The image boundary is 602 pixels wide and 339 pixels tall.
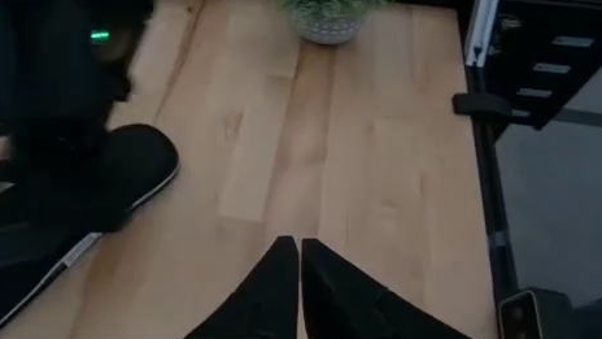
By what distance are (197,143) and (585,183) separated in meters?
1.647

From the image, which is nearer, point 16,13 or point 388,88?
point 16,13

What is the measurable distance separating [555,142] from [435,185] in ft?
5.137

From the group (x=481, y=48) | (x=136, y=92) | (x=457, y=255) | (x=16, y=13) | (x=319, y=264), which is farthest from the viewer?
(x=481, y=48)

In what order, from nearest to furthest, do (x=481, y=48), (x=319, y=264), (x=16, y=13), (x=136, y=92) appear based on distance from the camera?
1. (x=319, y=264)
2. (x=16, y=13)
3. (x=136, y=92)
4. (x=481, y=48)

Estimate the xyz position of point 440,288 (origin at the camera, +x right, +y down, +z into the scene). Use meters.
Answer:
(0.116, 0.101, 0.361)

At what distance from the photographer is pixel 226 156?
0.423 m

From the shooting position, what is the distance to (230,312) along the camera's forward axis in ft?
0.213

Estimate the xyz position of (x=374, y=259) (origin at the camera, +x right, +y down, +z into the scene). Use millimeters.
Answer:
(63, 78, 372)

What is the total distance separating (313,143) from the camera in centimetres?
44.2

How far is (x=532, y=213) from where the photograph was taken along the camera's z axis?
4.989 feet

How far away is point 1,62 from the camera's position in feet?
0.644

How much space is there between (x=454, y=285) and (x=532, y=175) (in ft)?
4.743

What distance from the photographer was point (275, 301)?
69 millimetres

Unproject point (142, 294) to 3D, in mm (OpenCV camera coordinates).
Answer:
(-132, 103, 333)

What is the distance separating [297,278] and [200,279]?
0.285 meters

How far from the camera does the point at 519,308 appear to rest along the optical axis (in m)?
0.317

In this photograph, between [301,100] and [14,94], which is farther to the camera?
[301,100]

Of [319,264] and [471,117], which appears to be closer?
[319,264]

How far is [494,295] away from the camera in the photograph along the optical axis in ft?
1.186

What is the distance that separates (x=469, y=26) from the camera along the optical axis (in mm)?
560

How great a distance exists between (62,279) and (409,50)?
0.465 metres

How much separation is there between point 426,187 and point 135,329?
0.293 metres
